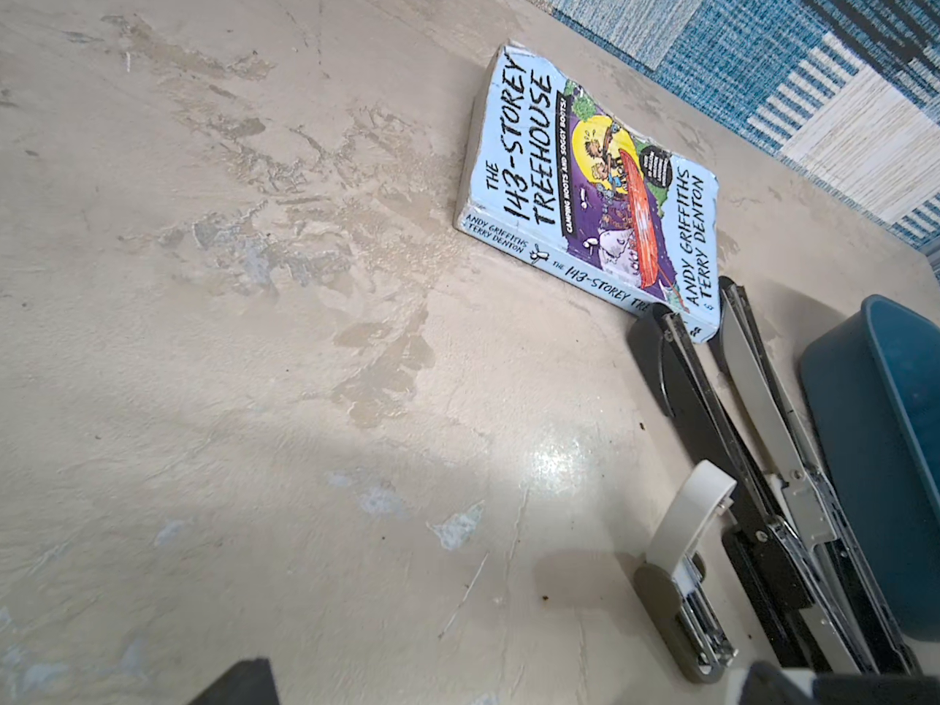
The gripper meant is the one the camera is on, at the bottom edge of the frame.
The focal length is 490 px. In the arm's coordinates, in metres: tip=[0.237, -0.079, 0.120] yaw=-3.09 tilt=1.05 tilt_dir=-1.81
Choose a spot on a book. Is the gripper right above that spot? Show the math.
Book: pixel (581, 198)
Going straight down, the gripper lands at: (360, 700)
Gap right in the image ≈ 0.099 m
Gap up in the image ≈ 0.268 m
Image right, in the arm's axes = (cos(yaw), sin(yaw)) = (cos(-3.09), sin(-3.09)) = (-0.999, -0.052)
Image up, in the arm's axes = (-sin(yaw), cos(yaw)) = (0.052, -0.999)
Move = gap right × image right + gap up × image up = 0.099 × (-0.999, -0.052) + 0.268 × (0.052, -0.999) = (-0.085, -0.273) m
New position = tip + move = (0.237, -0.079) + (-0.085, -0.273) = (0.152, -0.352) m
Distance to move = √((-0.085)² + (-0.273)²) = 0.286 m
Lined up (within 0.02 m)? 0.286 ≥ 0.02, so no
